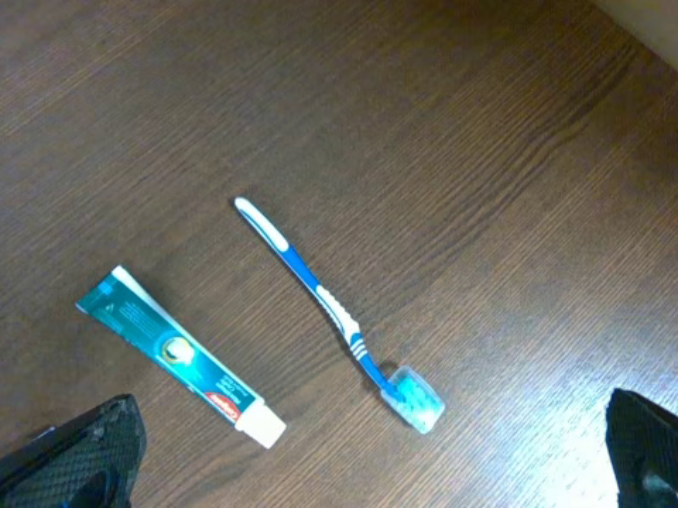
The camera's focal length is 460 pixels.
(1) please estimate depth for the spot at (507, 395)
[inches]
Solution: 11.2 inches.
(2) Depth estimate for the spot at (257, 311), please. [inches]
Solution: 11.7 inches.
(3) Please compute the straight-line distance between the spot at (466, 185) and the spot at (674, 291). [inches]
Solution: 6.3 inches.
(4) Tell me how far into the scene the spot at (195, 376) sits, measured from the camera. [inches]
Solution: 10.6 inches.
(5) What is the depth value of the spot at (466, 185)? [inches]
Solution: 12.6 inches.
(6) What's the depth to the spot at (551, 456)? [inches]
Solution: 10.8 inches.
